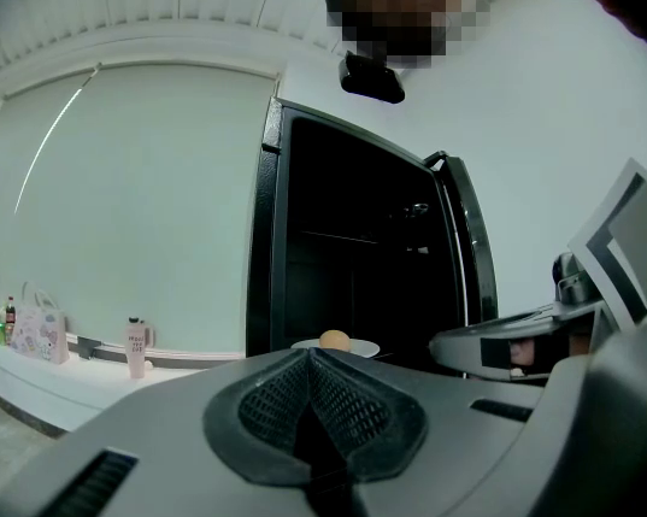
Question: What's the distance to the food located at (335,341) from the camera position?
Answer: about 11.4in

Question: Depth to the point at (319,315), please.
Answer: about 20.1in

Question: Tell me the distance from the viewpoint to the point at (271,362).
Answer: about 3.3in

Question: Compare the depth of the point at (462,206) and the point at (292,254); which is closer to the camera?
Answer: the point at (462,206)

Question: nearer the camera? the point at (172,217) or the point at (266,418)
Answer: the point at (266,418)

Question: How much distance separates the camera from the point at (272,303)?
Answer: about 6.2in

